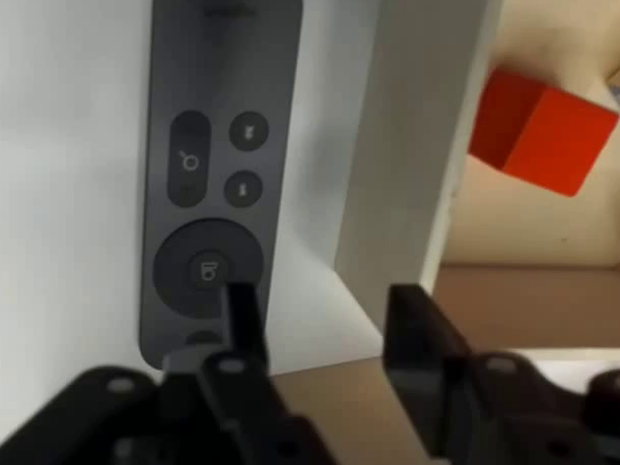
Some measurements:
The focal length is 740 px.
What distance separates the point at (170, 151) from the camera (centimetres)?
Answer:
23.1
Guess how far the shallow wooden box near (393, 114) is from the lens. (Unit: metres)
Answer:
0.233
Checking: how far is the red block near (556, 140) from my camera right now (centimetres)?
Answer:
24.2
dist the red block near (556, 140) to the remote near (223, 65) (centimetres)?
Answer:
10.3
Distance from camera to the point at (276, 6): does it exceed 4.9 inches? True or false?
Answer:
true
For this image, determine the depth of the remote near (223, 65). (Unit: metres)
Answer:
0.227
